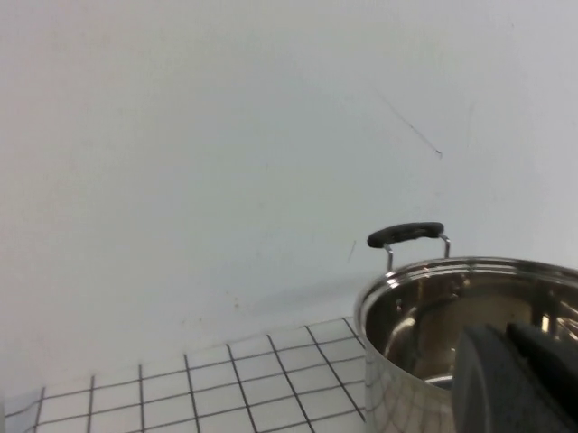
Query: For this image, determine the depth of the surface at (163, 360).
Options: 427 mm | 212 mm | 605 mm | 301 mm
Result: 605 mm
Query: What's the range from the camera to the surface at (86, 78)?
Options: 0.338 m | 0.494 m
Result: 0.494 m
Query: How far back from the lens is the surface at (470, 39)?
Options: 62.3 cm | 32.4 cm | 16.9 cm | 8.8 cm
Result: 62.3 cm
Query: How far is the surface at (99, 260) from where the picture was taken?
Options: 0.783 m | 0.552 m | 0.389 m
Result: 0.552 m
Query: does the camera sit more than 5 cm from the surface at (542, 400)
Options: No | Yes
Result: Yes
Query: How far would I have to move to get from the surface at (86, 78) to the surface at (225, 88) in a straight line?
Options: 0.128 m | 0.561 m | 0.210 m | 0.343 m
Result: 0.128 m
